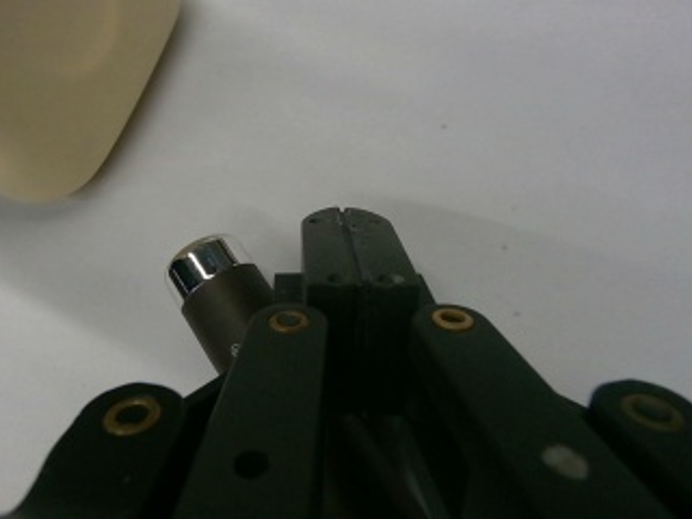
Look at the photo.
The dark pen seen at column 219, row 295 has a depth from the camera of 9.1 centimetres.
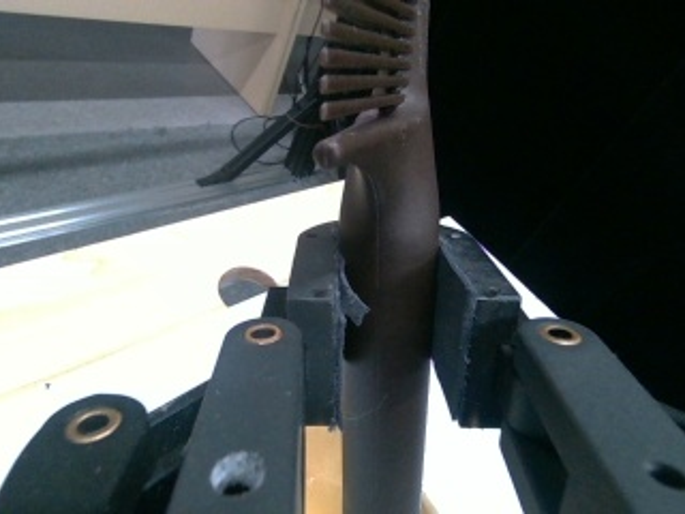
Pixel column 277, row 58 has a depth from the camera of 174.8 centimetres.
